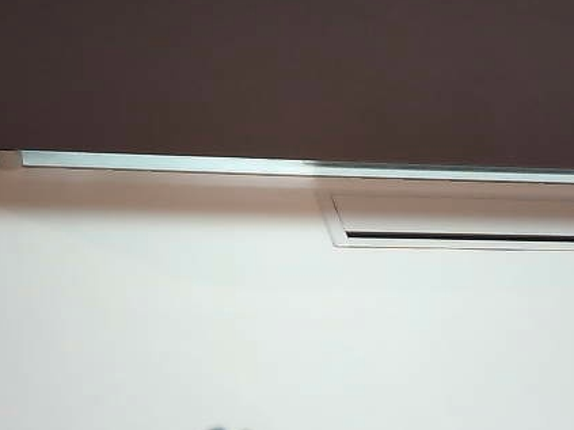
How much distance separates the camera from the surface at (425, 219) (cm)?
roughly 57.4 cm
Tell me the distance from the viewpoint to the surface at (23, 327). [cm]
roughly 38.9 cm
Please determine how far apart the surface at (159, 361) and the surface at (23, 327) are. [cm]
roughly 9.3 cm
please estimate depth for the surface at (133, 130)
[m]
roughly 0.598 m
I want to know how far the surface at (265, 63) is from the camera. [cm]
roughly 57.3 cm
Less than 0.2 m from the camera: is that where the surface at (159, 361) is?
nope
